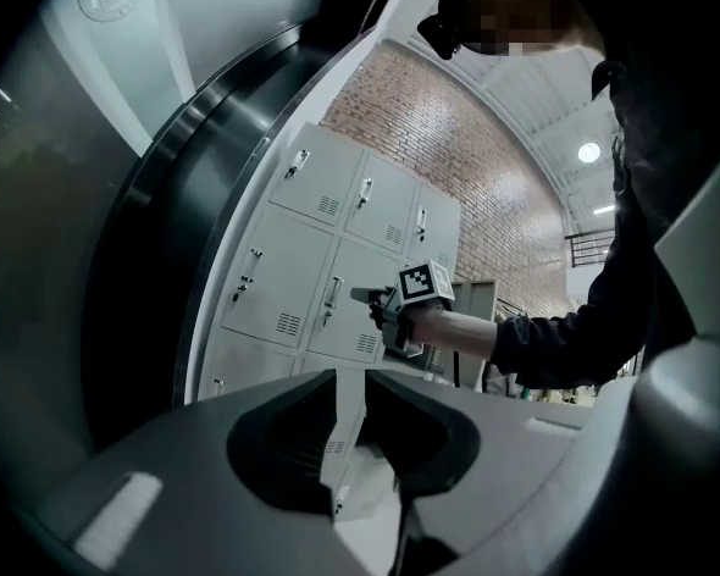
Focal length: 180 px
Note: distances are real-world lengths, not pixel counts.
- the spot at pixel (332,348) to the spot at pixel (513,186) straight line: 299 centimeters
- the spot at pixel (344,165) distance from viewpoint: 68 centimeters
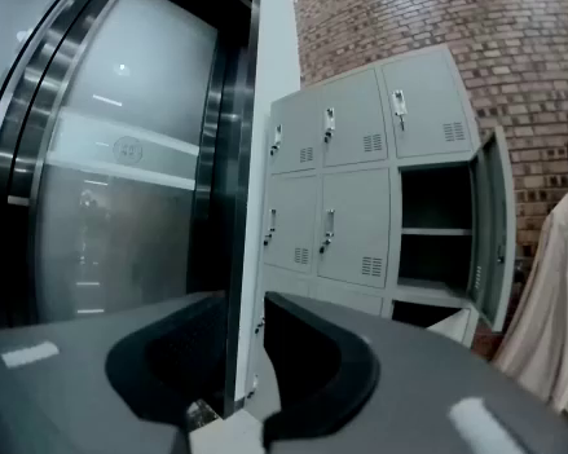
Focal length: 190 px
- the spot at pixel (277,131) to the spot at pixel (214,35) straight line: 88 centimeters
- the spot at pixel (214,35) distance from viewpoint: 88 centimeters
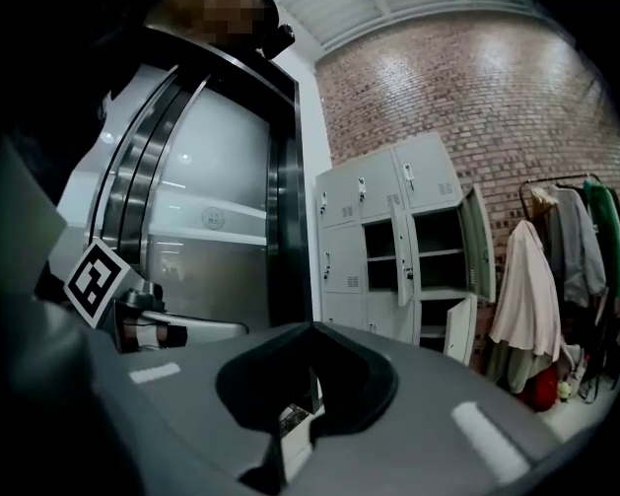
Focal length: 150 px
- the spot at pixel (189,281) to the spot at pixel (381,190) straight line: 115 centimeters
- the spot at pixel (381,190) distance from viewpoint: 79 centimeters
